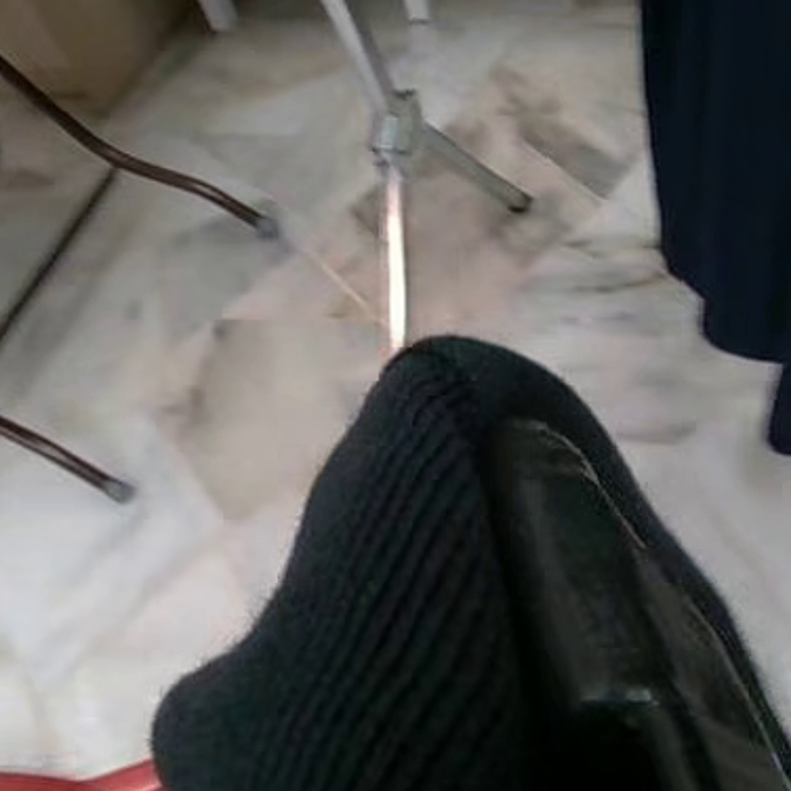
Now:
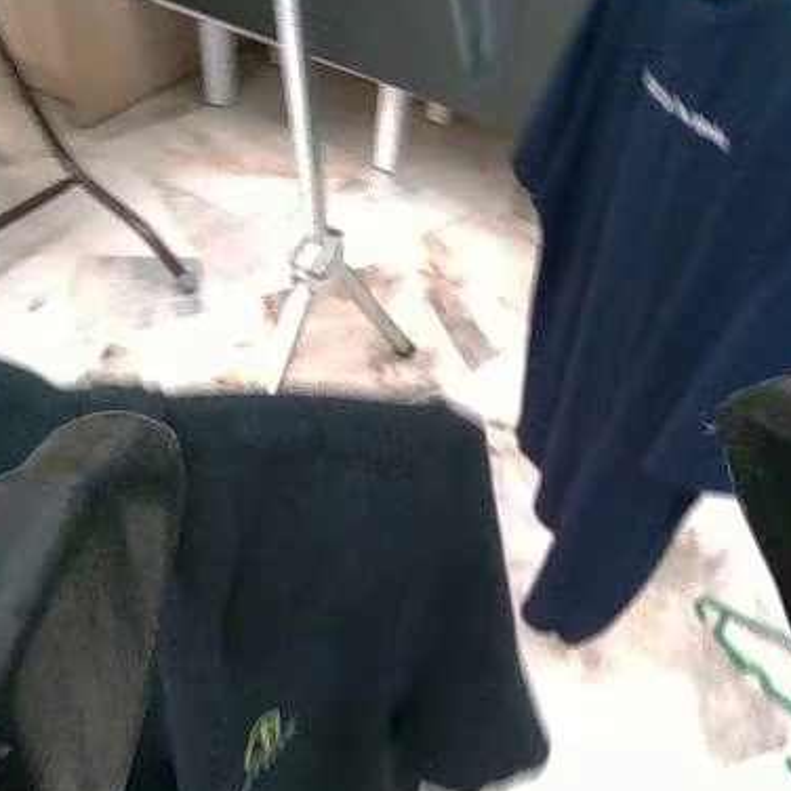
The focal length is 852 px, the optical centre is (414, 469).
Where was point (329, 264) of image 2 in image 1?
[411, 132]
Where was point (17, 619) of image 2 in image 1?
on the gripper
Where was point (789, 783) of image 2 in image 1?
out of view
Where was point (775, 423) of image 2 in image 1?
on the gripper
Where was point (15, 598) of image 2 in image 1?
on the gripper
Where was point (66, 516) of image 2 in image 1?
on the gripper
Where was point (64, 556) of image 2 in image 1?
on the gripper
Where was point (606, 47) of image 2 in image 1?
out of view
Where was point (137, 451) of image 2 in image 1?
on the gripper
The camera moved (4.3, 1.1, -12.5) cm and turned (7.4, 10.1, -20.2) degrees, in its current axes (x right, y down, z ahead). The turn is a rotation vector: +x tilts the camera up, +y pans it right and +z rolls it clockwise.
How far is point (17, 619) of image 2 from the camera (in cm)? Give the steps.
Match in image 1: it moves with the camera, so can't triangulate
Depth by eye ≈ 6.1 cm
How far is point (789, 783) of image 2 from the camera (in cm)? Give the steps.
Match in image 1: out of view, so can't triangulate
Depth by eye ≈ 92.8 cm
